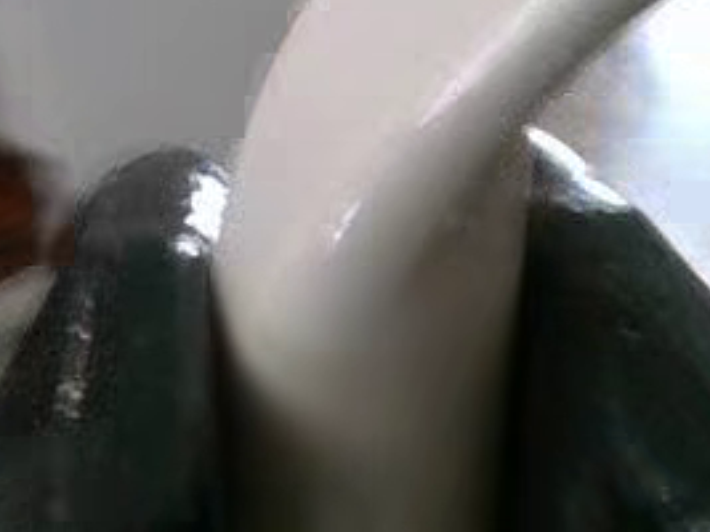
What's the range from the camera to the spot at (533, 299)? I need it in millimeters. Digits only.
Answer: 71
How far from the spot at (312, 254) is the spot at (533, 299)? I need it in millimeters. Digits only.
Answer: 17
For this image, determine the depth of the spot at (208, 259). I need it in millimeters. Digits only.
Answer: 72
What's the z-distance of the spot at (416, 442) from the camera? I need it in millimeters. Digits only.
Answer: 68
